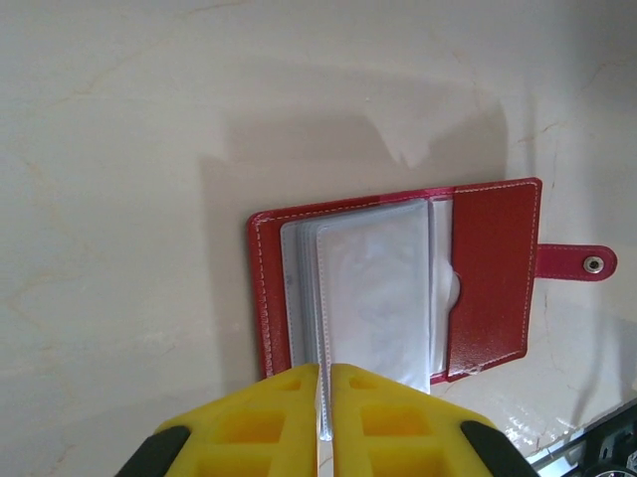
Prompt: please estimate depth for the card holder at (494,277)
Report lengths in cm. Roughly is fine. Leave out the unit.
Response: 20

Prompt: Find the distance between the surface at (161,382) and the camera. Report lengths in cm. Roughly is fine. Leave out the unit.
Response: 13

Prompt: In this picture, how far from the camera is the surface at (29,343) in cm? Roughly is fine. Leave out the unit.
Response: 11

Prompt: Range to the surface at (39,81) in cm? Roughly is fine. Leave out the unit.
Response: 10

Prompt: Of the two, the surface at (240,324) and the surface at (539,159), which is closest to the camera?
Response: surface at (240,324)

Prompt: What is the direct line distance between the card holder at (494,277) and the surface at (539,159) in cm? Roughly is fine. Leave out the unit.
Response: 7

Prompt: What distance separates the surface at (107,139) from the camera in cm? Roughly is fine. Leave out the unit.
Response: 11

